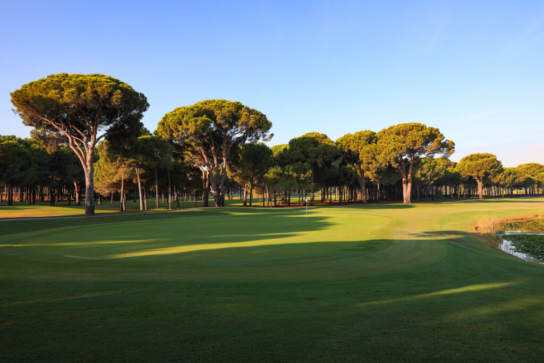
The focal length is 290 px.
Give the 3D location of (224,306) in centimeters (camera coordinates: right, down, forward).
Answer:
(-82, 217, 496)

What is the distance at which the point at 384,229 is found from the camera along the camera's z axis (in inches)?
737

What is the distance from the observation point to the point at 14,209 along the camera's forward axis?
37719mm

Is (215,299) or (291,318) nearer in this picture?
(291,318)

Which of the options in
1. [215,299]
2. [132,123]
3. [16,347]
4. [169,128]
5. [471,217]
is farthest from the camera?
[169,128]

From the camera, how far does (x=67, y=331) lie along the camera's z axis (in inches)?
151

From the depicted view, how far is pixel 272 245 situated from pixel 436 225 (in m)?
16.3

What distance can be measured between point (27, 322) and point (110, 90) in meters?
32.0

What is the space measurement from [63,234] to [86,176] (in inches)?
740

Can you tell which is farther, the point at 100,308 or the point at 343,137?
the point at 343,137

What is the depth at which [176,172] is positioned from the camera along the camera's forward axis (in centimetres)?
5484

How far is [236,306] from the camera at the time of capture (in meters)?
4.99

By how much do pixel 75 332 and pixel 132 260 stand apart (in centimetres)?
562

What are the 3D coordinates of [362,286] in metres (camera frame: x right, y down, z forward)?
(2.07, 2.39, 6.57)

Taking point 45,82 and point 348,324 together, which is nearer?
point 348,324

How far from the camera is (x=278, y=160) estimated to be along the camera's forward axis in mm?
60656

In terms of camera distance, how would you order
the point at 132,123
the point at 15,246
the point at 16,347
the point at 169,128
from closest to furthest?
1. the point at 16,347
2. the point at 15,246
3. the point at 132,123
4. the point at 169,128

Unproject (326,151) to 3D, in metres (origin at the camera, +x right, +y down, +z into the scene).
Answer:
(11.30, -6.28, 59.56)

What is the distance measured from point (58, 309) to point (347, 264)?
7257mm

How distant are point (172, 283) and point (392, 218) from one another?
25.1 metres

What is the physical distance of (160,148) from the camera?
43594mm

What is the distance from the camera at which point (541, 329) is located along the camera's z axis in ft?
13.7

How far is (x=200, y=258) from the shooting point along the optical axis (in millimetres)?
9555
